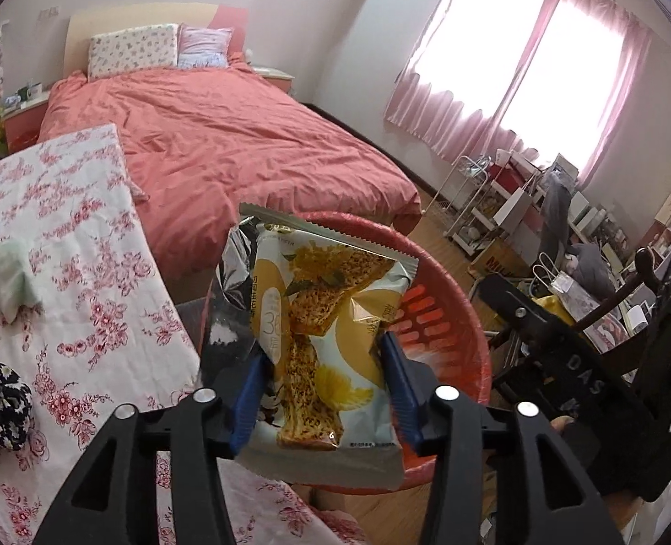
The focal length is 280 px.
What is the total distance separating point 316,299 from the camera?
0.386 ft

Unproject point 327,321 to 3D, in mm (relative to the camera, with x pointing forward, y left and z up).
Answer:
(112, 3, -20)

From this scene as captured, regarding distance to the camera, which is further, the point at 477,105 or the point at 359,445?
the point at 477,105

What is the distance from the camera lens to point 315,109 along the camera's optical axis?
2836 millimetres

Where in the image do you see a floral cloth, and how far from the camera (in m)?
(96, 265), 0.158 m

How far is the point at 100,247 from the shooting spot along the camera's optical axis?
0.168 metres

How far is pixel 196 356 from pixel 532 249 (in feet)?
6.049

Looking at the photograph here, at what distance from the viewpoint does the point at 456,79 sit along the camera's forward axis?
5.755ft

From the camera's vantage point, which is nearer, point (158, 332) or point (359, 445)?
point (359, 445)

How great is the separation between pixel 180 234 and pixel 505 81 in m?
2.303

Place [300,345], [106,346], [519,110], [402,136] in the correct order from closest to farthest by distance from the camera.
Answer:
1. [300,345]
2. [106,346]
3. [519,110]
4. [402,136]

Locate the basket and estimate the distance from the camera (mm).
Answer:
(444, 338), 315 mm

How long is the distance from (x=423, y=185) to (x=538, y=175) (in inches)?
44.83

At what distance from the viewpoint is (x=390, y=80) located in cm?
216.3

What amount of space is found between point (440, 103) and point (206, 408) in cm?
253.2

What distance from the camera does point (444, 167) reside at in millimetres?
2171

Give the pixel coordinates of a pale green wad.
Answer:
[7, 279]

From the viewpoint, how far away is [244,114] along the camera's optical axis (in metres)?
1.078

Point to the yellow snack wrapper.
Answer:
(325, 334)

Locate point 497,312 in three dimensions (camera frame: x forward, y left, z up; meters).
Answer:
(0.137, -0.090, -0.022)

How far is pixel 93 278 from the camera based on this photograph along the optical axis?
0.151 m
